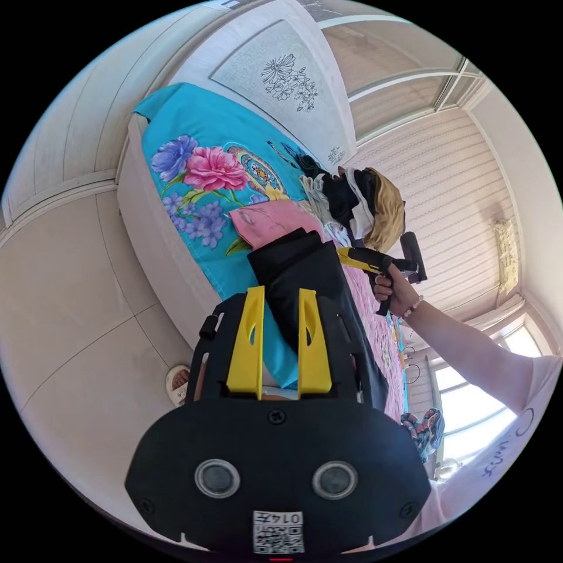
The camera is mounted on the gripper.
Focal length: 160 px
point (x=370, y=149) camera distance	156.2 centimeters.
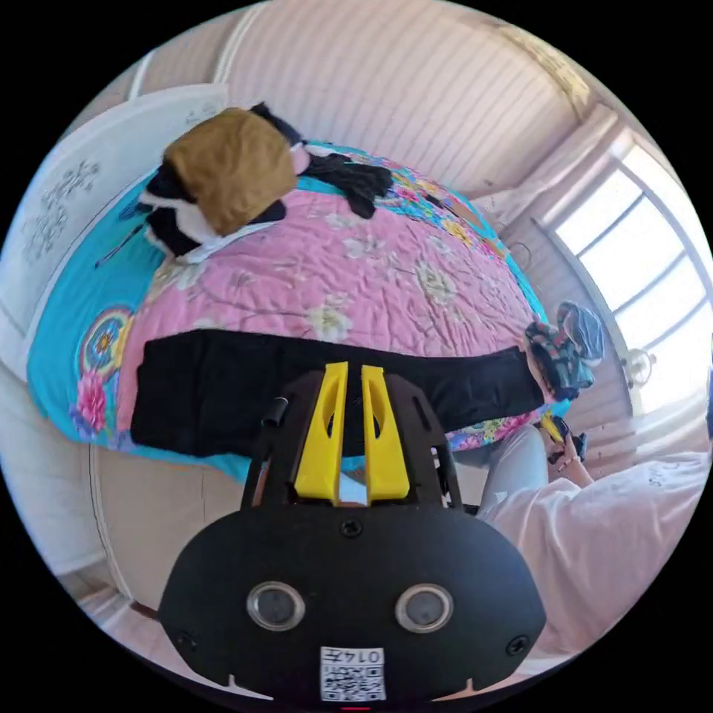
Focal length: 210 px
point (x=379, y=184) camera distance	85.6 centimeters.
